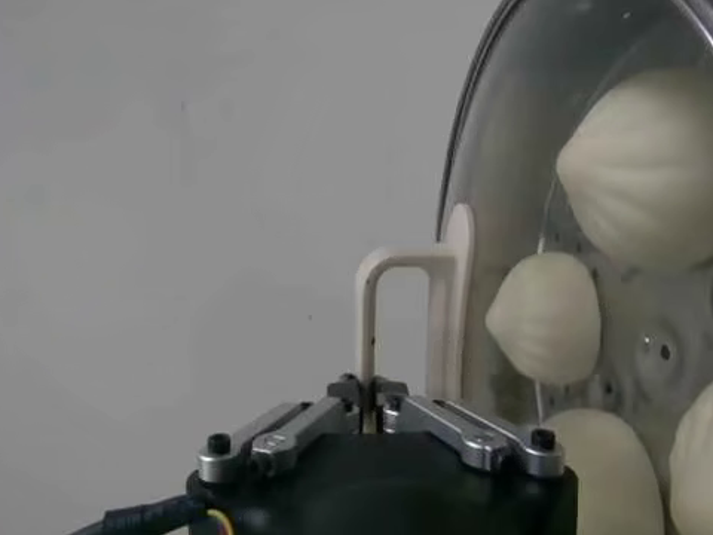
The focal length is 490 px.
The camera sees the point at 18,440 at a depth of 0.573 m.
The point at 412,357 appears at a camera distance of 0.576 m.
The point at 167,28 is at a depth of 0.493 m.
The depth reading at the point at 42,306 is 0.544 m.
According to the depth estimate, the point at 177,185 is 0.522 m from the camera.
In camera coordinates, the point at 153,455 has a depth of 0.587 m.
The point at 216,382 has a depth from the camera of 0.570 m.
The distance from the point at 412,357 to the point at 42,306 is 0.431 m.
